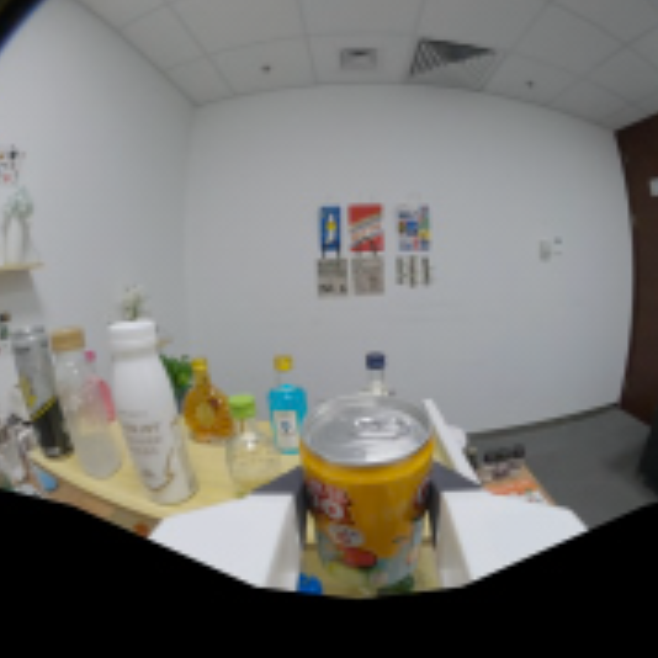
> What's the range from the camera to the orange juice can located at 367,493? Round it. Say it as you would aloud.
nine centimetres
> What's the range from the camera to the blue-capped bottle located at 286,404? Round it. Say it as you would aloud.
thirty centimetres
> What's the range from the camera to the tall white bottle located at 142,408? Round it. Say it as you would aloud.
twenty centimetres
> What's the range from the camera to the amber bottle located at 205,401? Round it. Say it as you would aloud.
thirty-two centimetres
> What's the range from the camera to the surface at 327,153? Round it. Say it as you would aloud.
one hundred eighty-four centimetres
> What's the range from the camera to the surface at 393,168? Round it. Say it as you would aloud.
one hundred eighty-three centimetres
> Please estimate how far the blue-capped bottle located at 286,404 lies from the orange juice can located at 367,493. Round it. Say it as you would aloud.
twenty-one centimetres
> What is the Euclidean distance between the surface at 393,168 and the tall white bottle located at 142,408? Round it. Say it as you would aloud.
two hundred two centimetres
